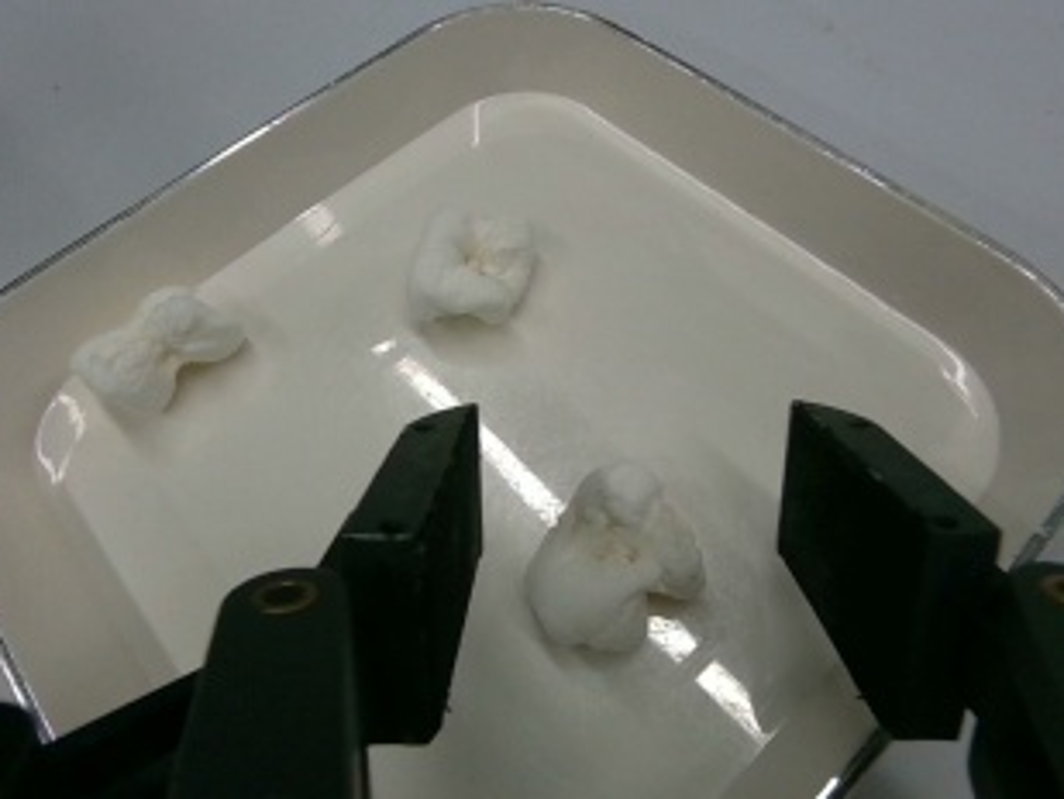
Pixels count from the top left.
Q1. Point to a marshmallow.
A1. (x=611, y=556)

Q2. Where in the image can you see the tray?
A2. (x=948, y=328)

